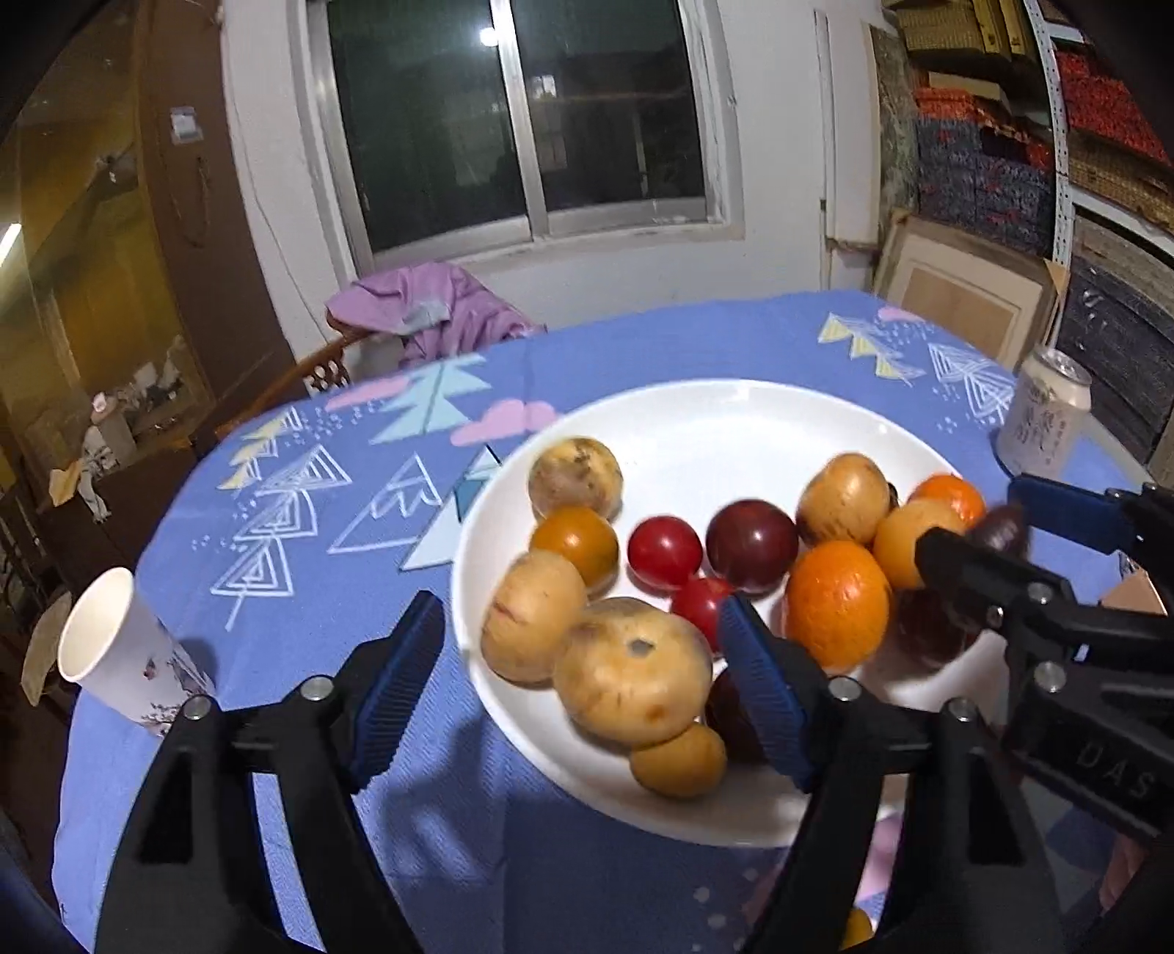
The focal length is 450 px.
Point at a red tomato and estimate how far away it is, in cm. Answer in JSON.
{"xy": [666, 555], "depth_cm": 17.9}
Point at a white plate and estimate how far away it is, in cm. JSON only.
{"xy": [690, 445], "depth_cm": 26.4}
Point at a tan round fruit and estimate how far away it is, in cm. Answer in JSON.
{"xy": [540, 597], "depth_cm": 13.9}
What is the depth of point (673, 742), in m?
0.11
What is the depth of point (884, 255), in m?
1.06
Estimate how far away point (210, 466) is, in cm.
36.9
